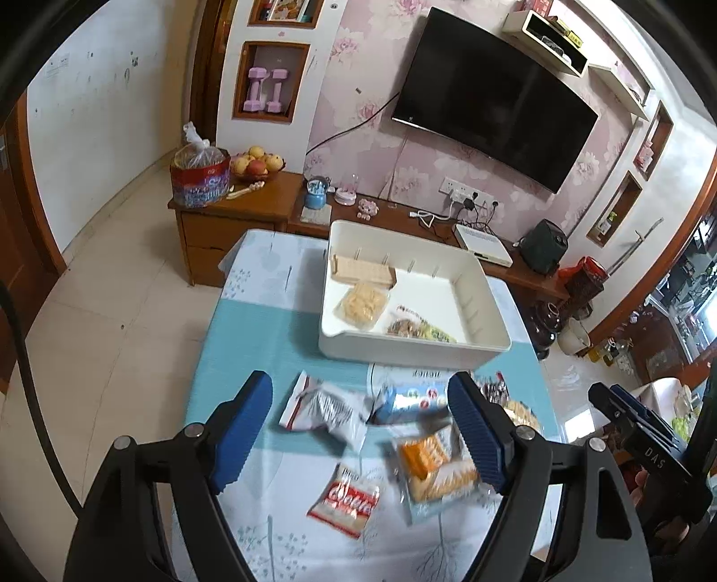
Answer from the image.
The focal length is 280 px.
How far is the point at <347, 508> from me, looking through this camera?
26.7 cm

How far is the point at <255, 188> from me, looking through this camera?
97.7 cm

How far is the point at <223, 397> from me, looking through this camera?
33.0 cm

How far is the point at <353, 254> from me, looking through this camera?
55.2 cm

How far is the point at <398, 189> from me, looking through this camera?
138.5 cm

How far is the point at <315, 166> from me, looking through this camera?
127.8 cm

